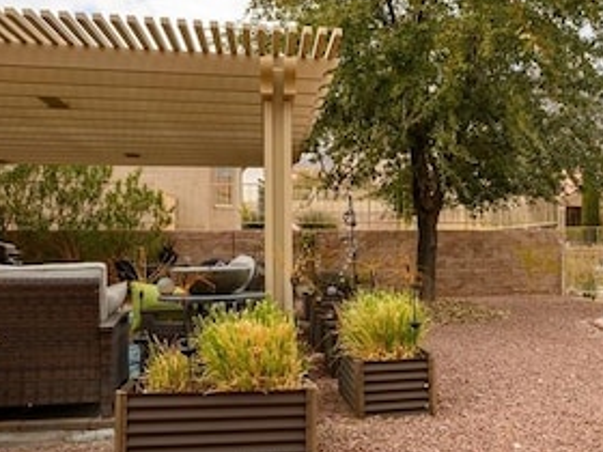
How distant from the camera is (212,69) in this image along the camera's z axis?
689 cm

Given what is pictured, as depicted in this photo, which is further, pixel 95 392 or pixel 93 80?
pixel 93 80

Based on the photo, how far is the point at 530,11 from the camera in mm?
10209

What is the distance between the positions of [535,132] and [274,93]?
196 inches

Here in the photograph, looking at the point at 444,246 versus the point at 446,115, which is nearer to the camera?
the point at 446,115

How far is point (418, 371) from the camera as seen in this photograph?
5.81 meters

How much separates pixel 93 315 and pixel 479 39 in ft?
21.6

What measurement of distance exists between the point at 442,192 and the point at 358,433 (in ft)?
27.1

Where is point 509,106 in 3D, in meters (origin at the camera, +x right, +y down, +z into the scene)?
(2.73, -1.58, 10.72)

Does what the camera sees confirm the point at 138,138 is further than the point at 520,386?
Yes

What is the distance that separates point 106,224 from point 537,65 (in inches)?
374

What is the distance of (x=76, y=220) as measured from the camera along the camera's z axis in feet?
57.2

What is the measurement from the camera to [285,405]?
15.3 feet

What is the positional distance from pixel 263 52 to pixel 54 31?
56.8 inches

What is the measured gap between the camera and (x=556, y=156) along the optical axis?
11.8 meters

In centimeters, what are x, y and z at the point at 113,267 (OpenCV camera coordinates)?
(-326, 76, 1568)

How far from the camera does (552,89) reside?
1126cm

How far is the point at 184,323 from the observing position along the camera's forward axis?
7111 mm

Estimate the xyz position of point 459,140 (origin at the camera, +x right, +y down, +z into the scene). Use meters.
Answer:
(2.31, -1.25, 12.01)

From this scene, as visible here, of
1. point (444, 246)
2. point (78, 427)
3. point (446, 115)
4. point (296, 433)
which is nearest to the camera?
point (296, 433)

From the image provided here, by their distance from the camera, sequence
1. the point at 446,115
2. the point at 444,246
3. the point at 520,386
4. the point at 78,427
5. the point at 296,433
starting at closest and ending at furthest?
1. the point at 296,433
2. the point at 78,427
3. the point at 520,386
4. the point at 446,115
5. the point at 444,246

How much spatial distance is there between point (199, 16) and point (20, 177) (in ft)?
40.3

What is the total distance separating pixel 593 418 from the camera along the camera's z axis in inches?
216
